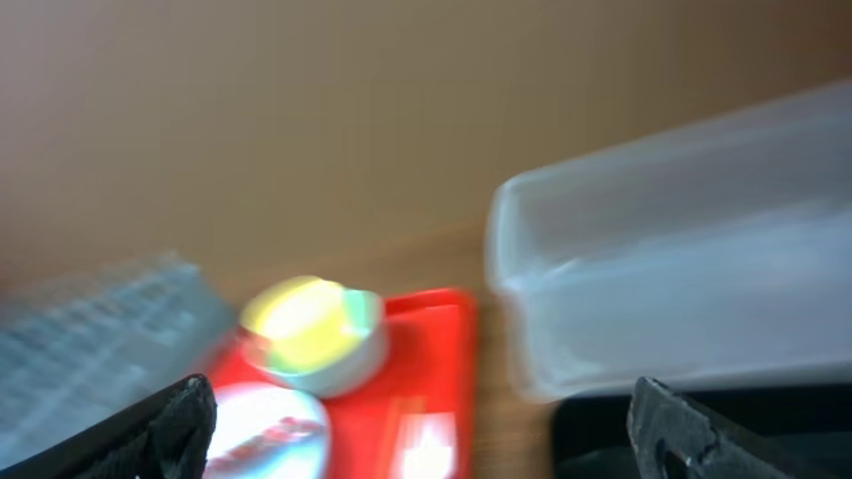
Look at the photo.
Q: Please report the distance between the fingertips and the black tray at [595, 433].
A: approx. 21.0 centimetres
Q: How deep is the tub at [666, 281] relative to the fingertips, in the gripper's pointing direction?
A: approx. 24.3 centimetres
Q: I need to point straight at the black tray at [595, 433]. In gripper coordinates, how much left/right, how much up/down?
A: 10.3 centimetres to the right, 14.2 centimetres down
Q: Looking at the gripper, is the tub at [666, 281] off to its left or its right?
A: right
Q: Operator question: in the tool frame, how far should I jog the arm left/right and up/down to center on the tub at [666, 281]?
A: 20.4 centimetres to the right, 11.2 centimetres down
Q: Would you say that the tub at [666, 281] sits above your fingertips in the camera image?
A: yes
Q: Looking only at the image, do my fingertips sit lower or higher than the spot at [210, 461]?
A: higher
